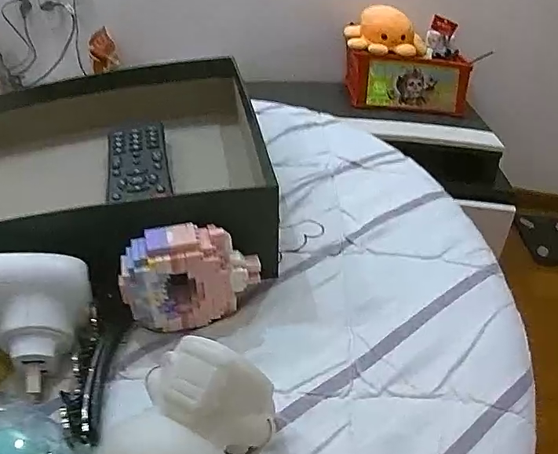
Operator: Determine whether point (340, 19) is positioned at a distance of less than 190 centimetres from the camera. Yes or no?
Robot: yes
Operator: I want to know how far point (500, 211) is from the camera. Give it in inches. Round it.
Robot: 48 inches
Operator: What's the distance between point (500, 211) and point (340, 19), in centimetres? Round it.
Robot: 70 centimetres
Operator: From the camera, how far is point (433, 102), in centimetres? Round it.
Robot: 127 centimetres
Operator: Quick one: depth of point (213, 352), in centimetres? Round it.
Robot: 15 centimetres
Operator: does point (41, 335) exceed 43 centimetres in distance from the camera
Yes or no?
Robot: no
